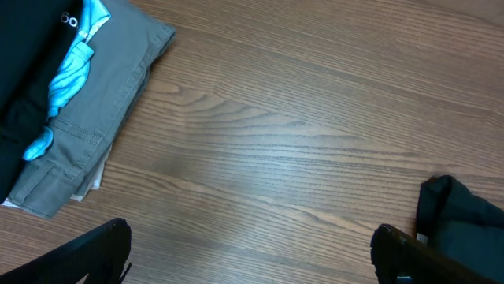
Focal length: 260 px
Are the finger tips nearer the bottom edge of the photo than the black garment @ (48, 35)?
yes
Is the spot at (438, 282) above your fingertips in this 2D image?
no
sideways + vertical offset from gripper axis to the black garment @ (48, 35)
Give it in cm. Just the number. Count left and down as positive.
[19.8, -5.7]
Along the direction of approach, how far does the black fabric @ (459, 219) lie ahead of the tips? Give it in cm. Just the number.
20.0
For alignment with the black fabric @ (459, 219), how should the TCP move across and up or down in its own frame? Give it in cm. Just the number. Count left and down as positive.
[-28.9, 17.9]
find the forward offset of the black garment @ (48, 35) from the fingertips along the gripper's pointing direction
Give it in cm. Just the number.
19.5
